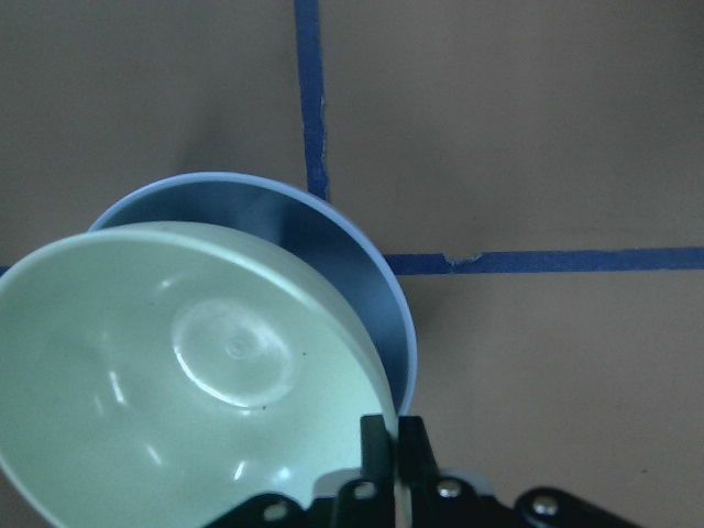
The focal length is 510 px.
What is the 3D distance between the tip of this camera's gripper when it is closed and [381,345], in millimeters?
76

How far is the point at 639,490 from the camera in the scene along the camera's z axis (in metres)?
0.255

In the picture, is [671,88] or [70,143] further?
[70,143]

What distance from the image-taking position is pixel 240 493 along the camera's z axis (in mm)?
206

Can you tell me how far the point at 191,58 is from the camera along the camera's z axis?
0.213 meters

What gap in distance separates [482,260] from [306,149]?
9.1 centimetres

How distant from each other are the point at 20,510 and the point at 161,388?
0.179 metres

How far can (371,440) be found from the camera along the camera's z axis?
5.53 inches

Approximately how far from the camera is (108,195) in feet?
0.773

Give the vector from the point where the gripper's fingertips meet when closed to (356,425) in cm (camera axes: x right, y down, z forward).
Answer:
(-1.1, 0.2, 2.9)

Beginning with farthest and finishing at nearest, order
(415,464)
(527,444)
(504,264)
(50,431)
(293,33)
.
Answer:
(527,444) > (504,264) > (293,33) > (50,431) > (415,464)

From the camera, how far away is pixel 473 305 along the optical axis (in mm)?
234

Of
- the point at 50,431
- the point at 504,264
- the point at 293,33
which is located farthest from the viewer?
the point at 504,264

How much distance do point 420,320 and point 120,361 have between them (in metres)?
0.130

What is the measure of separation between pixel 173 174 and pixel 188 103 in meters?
0.032

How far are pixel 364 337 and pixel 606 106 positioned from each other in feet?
0.444

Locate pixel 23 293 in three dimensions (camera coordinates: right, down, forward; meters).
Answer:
(-0.102, 0.009, 0.157)

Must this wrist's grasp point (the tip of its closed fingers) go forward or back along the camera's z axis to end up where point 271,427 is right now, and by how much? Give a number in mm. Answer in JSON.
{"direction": "forward", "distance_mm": 54}

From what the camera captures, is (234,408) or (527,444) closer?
(234,408)

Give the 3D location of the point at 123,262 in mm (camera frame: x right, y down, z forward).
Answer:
(-79, -1, 175)

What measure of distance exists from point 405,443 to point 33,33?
0.737 feet

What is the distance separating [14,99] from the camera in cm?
22.6

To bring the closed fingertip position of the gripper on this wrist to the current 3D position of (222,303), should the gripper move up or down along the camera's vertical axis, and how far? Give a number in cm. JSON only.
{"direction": "up", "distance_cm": 4.2}

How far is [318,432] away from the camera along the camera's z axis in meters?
0.203

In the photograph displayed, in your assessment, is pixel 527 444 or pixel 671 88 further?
pixel 527 444

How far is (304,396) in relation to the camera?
0.208 m

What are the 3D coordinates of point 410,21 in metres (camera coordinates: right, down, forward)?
(0.022, -0.095, 0.201)
